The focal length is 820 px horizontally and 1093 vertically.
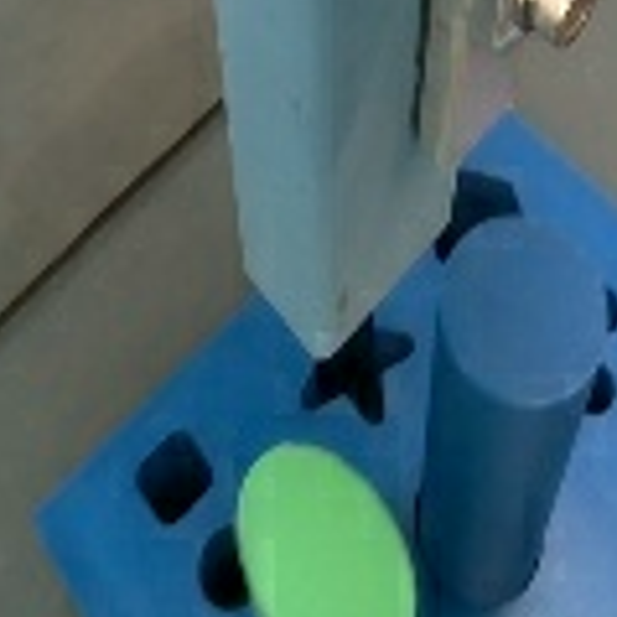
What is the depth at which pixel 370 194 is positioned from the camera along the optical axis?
14.3 cm

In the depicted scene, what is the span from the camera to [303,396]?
30.5 cm

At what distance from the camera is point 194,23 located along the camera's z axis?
1.369 ft

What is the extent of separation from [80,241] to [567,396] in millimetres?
279

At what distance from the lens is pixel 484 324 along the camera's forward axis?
19.1 cm

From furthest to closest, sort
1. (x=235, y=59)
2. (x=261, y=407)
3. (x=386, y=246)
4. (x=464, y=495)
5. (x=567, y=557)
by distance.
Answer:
1. (x=261, y=407)
2. (x=567, y=557)
3. (x=464, y=495)
4. (x=386, y=246)
5. (x=235, y=59)

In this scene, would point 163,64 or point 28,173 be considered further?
point 163,64

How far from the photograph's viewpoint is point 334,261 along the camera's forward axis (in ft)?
0.482

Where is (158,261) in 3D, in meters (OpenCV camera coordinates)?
(-0.072, -0.017, 0.392)

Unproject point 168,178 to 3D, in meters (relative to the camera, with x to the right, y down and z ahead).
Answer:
(-0.071, -0.050, 0.414)

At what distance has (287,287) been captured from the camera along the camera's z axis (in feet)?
0.533

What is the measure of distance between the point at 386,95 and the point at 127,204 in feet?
0.976

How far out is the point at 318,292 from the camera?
0.502ft

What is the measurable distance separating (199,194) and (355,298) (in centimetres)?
25.9

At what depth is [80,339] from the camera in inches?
14.86

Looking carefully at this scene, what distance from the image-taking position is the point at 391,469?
0.287 meters

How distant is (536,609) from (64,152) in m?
0.260

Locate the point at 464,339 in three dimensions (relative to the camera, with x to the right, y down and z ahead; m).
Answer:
(0.036, 0.005, 0.190)

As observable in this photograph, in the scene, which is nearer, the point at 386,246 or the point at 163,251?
the point at 386,246

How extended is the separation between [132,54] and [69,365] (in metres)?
0.119

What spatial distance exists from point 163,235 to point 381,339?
136 mm

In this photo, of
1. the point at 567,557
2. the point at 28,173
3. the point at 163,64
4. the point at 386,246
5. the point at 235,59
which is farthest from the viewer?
the point at 163,64

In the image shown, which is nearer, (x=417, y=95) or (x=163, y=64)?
(x=417, y=95)
